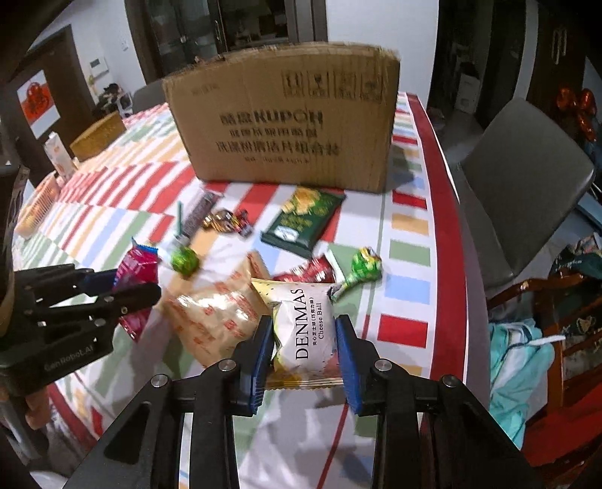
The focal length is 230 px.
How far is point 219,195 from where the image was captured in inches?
10.06

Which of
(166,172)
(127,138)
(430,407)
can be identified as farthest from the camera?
(127,138)

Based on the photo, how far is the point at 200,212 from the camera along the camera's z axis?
0.23 metres

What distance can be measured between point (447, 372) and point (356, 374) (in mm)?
123

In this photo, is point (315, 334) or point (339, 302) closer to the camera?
point (315, 334)

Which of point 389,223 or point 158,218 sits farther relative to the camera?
point 158,218

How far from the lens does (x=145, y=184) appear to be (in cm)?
30.3

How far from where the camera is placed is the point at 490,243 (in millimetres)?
476

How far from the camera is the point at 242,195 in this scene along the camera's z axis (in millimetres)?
256

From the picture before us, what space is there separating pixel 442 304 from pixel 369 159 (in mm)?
147

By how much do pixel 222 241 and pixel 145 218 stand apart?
0.458ft

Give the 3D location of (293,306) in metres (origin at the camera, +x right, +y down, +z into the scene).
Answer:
(-0.005, 0.022, 0.104)

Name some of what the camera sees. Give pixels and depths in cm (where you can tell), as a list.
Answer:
- basket [98,134]
- red bar [312,273]: 17.4 cm
- green lollipop [363,267]: 17.2 cm
- dark green packet [303,222]: 21.0 cm
- grey chair [527,188]

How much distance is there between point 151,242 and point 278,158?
17.5 centimetres

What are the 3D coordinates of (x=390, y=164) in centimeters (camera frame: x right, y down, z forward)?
(11.2, -12.3, 27.1)

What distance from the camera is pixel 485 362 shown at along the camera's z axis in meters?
0.13

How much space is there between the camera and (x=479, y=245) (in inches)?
18.82

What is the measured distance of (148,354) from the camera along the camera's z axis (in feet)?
0.53
